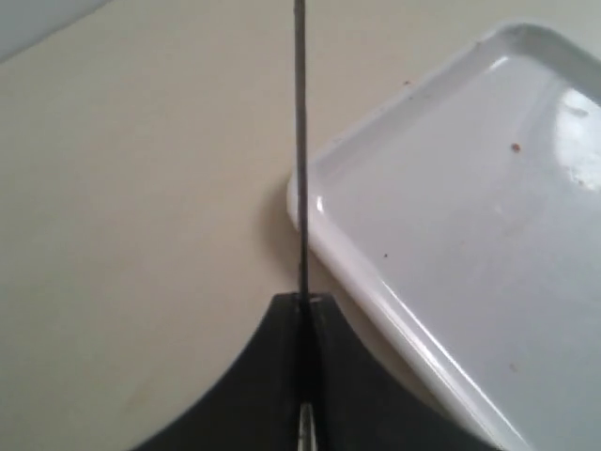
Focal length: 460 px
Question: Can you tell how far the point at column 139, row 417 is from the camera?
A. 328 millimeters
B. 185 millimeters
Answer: B

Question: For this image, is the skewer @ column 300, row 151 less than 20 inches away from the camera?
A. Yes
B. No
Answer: A

